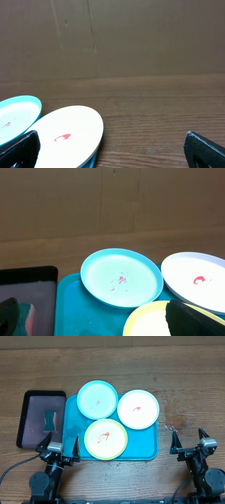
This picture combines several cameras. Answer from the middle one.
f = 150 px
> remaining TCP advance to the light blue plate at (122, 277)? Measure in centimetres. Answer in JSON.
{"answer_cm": 22.6}
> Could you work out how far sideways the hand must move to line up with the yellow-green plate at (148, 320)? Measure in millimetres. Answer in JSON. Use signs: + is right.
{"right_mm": 98}
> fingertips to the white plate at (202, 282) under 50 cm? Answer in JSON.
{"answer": true}
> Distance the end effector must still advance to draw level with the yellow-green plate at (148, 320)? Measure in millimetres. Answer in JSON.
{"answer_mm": 115}
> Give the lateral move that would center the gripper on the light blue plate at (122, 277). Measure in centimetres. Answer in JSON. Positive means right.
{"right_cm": 6.9}
